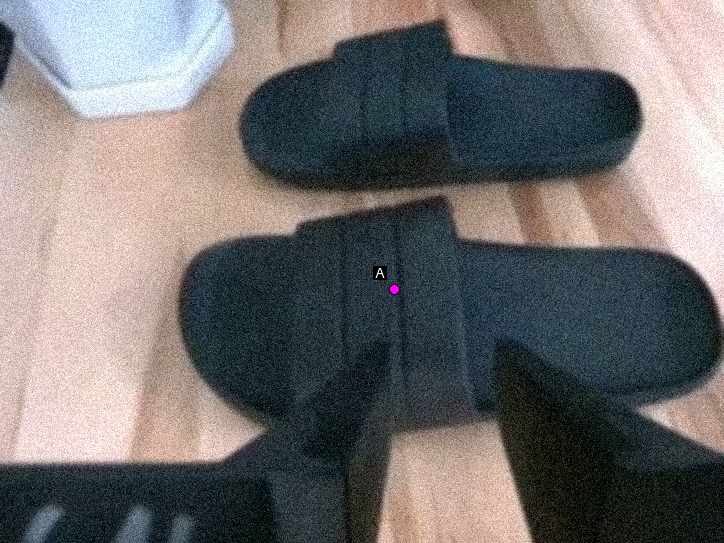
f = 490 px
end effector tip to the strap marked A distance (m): 0.092
